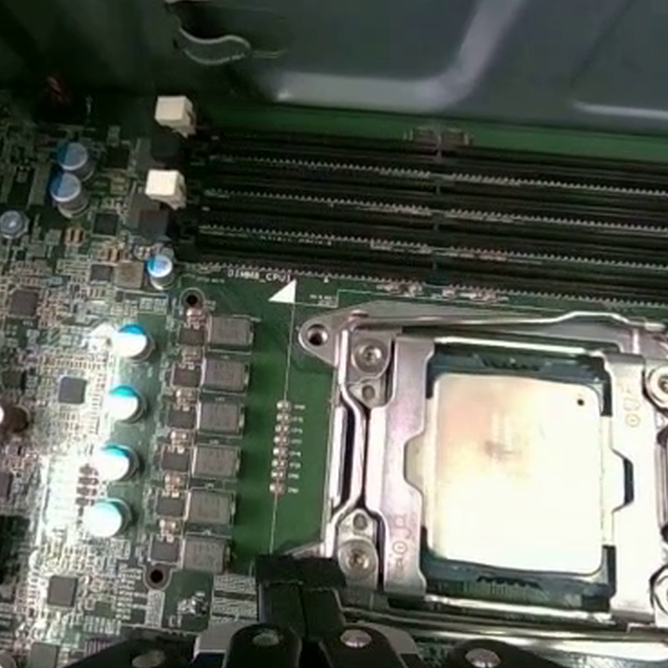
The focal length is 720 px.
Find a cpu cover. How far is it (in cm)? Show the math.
Location: (375, 448)
Edge pixels: (515, 614), (530, 316)
Span in the image = √((530 − 515)² + (614 − 316)²) = 298 px
Physical span ≈ 6.8 cm
Distance from the camera = focal length × physical span ÷ span in the image = 720 × 6.8 ÷ 298 = 16.4 cm
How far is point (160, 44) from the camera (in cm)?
17.8
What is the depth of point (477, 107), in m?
0.19
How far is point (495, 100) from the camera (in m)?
0.18
